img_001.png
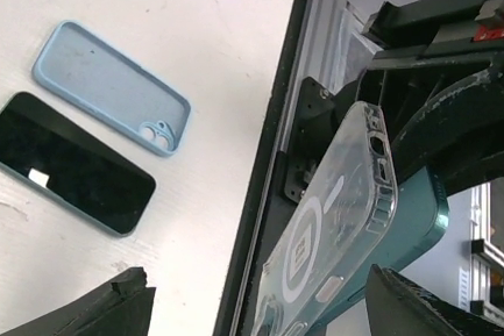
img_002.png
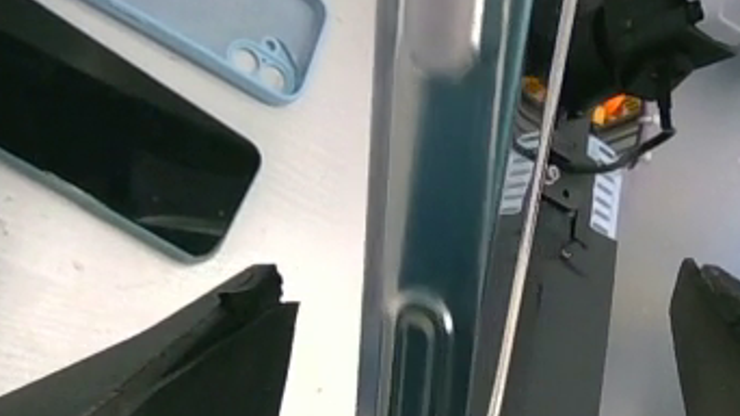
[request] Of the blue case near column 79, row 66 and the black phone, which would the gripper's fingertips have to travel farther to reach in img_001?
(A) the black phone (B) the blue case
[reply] B
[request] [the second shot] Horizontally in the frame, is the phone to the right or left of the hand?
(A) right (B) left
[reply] B
